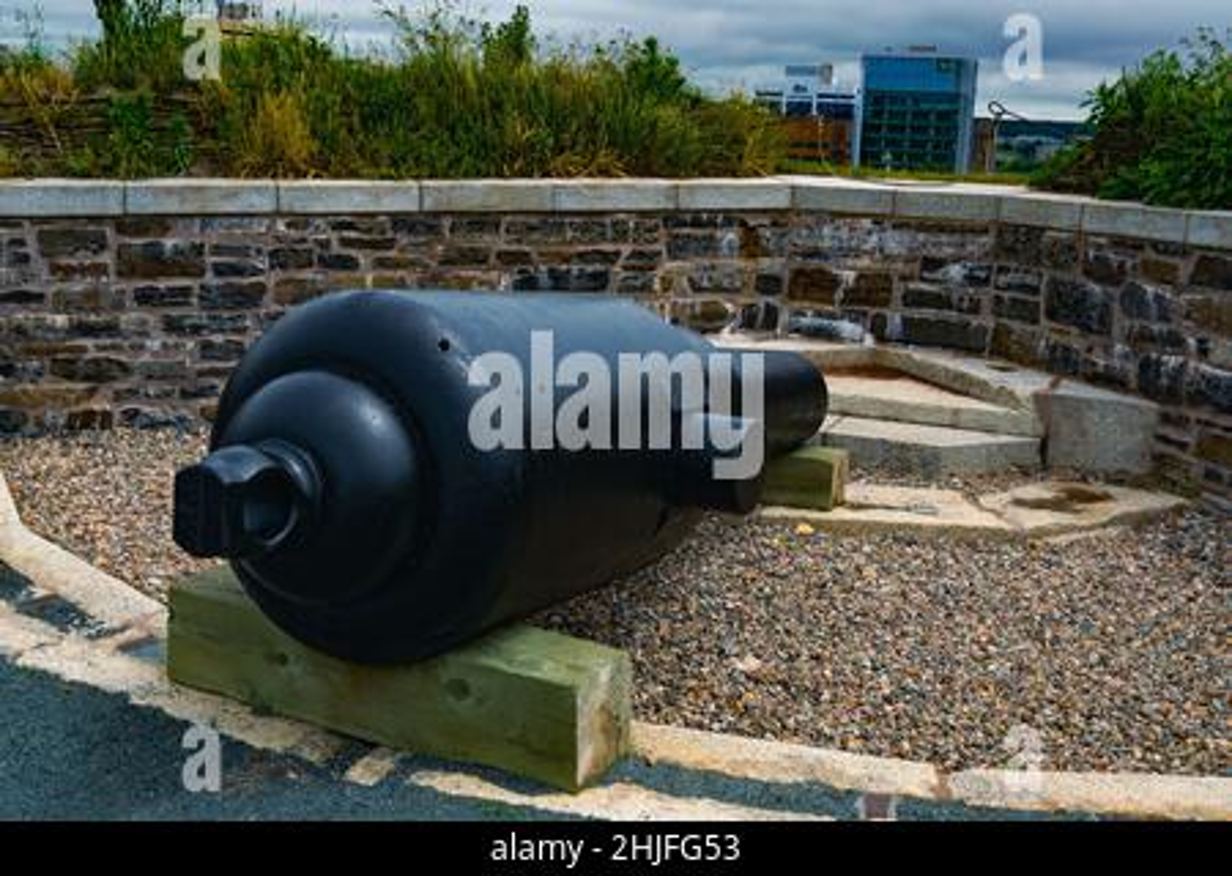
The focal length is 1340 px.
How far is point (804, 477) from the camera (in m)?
5.500
